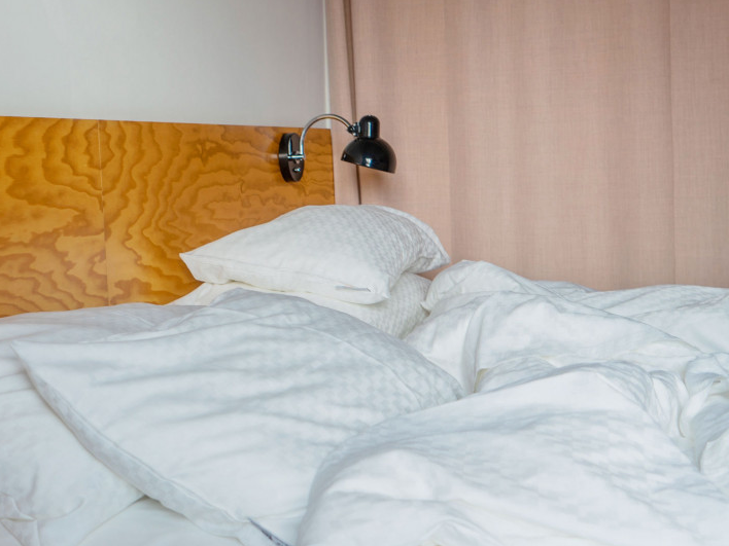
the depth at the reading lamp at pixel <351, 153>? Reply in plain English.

Along the camera's viewing axis, the reading lamp at pixel <351, 153> is 2.71 m out.

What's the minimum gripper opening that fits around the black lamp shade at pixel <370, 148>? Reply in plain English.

The black lamp shade at pixel <370, 148> is approximately 0.13 m in width.

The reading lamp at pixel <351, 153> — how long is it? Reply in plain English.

Taking its longest dimension, the reading lamp at pixel <351, 153> measures about 0.27 m.

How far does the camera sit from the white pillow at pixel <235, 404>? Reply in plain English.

The scene depth at the white pillow at pixel <235, 404> is 1.72 m.

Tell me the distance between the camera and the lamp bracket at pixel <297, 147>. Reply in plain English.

The camera is separated from the lamp bracket at pixel <297, 147> by 2.76 m.

